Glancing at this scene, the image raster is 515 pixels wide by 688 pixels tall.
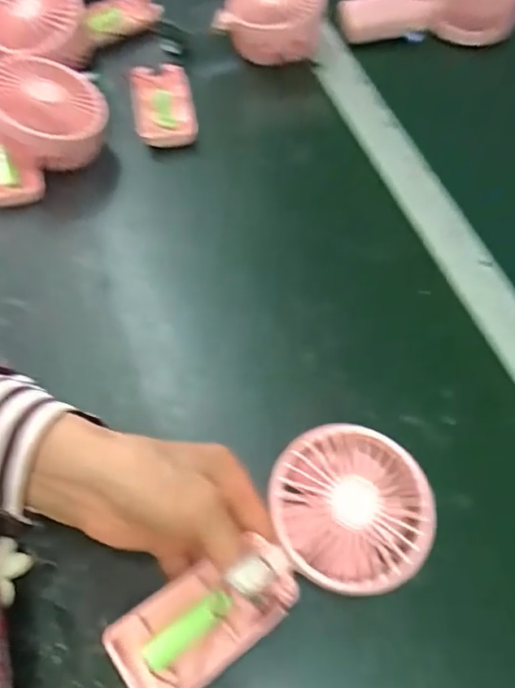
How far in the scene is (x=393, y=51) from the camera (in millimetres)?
570

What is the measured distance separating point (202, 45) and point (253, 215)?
7.90 inches

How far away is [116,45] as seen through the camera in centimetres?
52.7

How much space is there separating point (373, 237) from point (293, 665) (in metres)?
0.317

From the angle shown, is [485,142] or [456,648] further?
[485,142]

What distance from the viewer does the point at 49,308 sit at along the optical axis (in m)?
0.385

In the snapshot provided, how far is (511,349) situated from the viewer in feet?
1.238

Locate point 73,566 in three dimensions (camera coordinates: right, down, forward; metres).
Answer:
(-0.111, 0.135, 0.291)

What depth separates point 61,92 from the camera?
414 millimetres

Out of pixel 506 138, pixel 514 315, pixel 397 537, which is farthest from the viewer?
pixel 506 138

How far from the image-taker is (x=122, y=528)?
0.244 meters

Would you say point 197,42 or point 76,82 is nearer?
point 76,82

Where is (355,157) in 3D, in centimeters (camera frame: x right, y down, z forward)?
(8.4, -15.7, 44.1)

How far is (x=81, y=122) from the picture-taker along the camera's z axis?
1.346ft

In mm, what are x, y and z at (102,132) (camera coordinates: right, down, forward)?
(-129, -174, 436)

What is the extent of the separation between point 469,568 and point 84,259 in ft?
1.173

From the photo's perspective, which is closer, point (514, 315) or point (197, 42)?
point (514, 315)

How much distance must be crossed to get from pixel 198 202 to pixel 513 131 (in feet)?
1.248

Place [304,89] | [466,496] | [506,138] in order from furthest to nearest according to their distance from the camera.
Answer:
[506,138]
[304,89]
[466,496]

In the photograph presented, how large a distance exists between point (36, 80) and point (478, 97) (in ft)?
1.509

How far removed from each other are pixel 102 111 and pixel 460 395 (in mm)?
362

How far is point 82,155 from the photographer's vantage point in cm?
44.1

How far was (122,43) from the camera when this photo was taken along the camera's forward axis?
1.729ft
